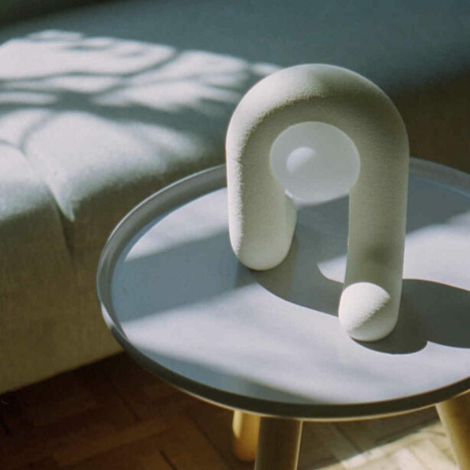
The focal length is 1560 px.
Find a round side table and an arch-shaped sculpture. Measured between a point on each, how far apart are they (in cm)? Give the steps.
Round side table: pixel (310, 345), depth ≈ 160.9 cm
Arch-shaped sculpture: pixel (365, 194), depth ≈ 159.6 cm
Gap in the image plane ≈ 16.4 cm
Depth gap = 160.9 − 159.6 = 1.3 cm
Distance = √(gap in the image plane² + depth gap²) = √(16.4² + 1.3²) = 16.5 cm
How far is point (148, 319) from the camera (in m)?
1.638
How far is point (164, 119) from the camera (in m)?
2.079
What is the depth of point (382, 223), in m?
1.602
